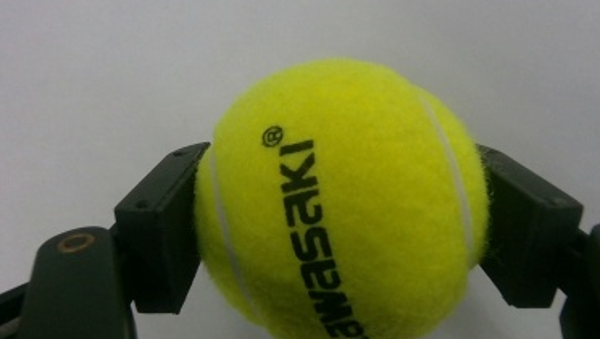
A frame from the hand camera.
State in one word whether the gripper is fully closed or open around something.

Open

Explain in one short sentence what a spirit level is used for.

A spirit level is used to check whether a surface is perfectly horizontal or vertical.

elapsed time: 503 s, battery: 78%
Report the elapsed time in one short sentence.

The elapsed time is 503 s.

Tell me which of point (433, 26) and the tennis ball at (344, 202) is more distant from the lens.

point (433, 26)

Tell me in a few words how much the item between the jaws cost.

Can't tell from the photo.

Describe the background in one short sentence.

The background is a plain, light grey surface.

